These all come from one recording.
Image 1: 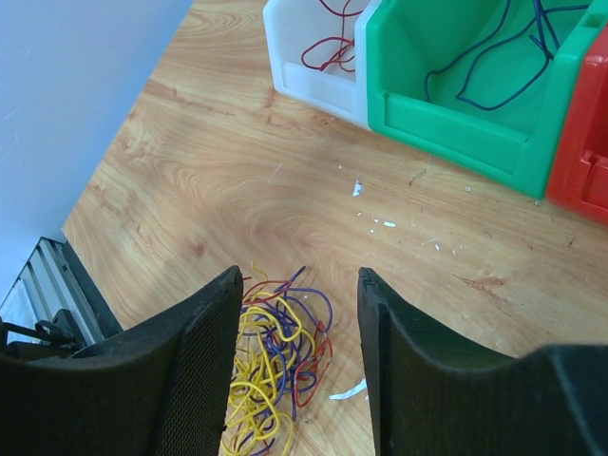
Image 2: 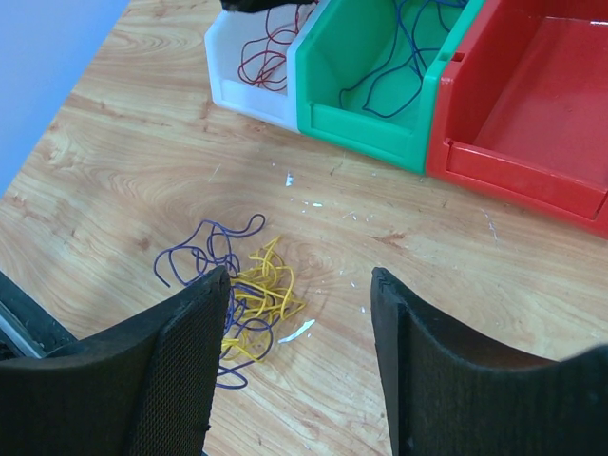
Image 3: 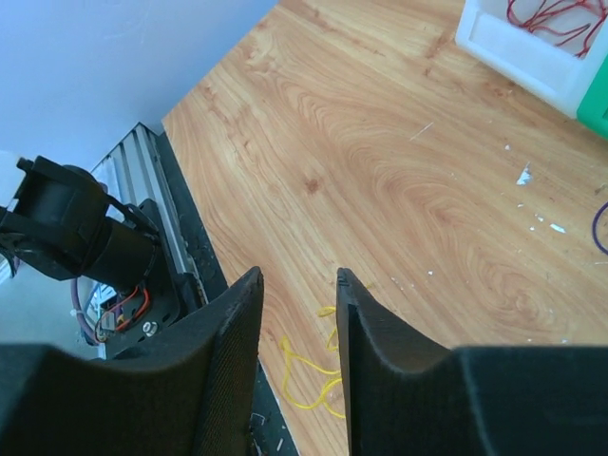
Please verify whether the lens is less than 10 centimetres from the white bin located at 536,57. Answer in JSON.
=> {"answer": false}
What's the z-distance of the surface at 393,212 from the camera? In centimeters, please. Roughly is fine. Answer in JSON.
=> {"answer_cm": 31}
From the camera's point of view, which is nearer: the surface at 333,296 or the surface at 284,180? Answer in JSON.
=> {"answer": "surface at 333,296"}
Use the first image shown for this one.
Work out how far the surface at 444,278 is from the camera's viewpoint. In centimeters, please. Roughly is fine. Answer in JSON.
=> {"answer_cm": 23}
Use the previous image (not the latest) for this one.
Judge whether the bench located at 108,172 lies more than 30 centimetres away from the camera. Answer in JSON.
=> {"answer": true}
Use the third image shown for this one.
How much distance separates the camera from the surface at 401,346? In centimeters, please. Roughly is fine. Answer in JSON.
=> {"answer_cm": 8}
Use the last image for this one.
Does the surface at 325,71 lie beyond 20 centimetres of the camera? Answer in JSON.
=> {"answer": true}
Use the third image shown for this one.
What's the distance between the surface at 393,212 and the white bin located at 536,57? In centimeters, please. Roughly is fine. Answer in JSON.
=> {"answer_cm": 14}
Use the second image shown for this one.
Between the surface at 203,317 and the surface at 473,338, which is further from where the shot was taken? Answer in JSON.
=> {"answer": "surface at 203,317"}
